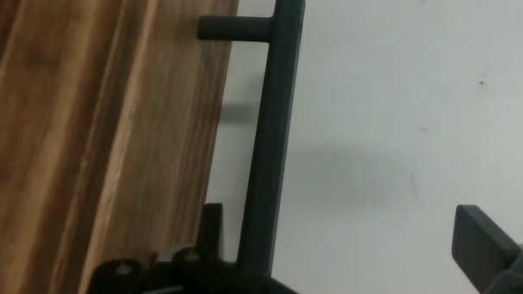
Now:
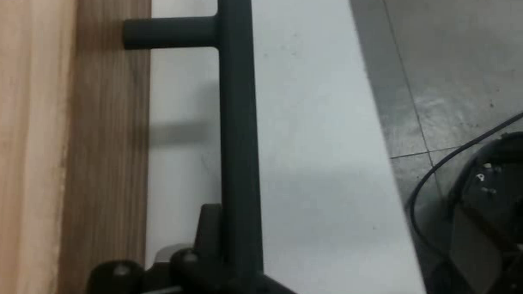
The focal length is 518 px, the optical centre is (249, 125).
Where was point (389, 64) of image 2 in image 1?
out of view
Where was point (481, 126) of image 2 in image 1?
out of view
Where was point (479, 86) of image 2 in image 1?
out of view
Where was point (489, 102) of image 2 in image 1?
out of view
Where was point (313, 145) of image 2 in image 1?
out of view
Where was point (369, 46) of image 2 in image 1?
out of view
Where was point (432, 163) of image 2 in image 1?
out of view
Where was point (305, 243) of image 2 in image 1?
out of view
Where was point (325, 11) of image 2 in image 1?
out of view
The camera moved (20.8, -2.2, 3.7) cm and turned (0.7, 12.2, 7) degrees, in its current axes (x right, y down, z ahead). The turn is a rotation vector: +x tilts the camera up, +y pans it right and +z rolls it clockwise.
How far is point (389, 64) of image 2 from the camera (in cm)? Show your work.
Match in image 1: out of view, so can't triangulate
Depth by eye ≈ 93.9 cm
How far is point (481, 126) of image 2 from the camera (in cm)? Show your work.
Match in image 1: out of view, so can't triangulate
Depth by eye ≈ 89.2 cm
